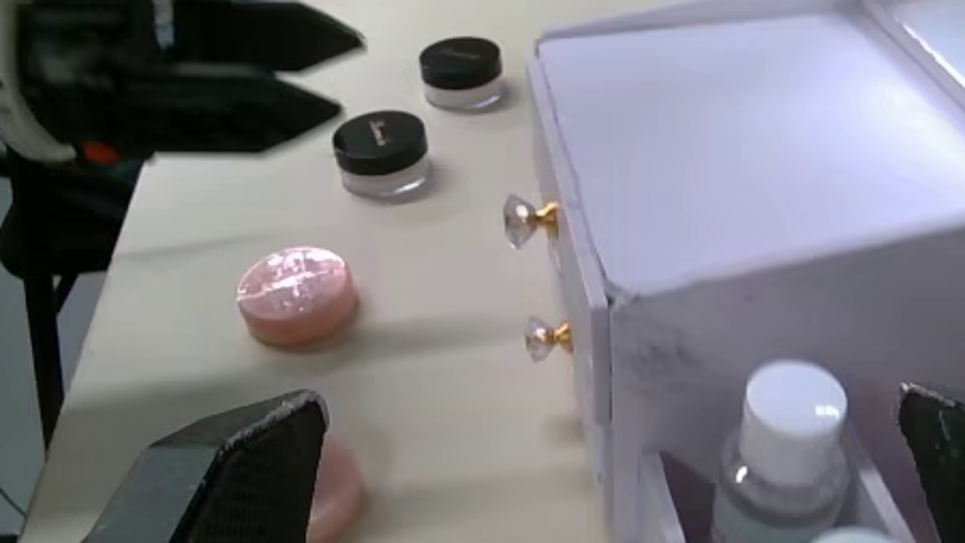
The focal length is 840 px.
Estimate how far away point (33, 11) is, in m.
0.282
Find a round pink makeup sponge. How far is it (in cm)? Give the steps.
Position in the image: (294, 298)
Opposite edges: (243, 314), (351, 278)
Size in the image = √((351 − 243)² + (314 − 278)²) = 114 px
Actual size ≈ 5.2 cm
Distance = focal length × actual size ÷ size in the image = 840 × 5.2 ÷ 114 = 38.3 cm
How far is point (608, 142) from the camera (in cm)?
27.4
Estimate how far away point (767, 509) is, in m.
0.205
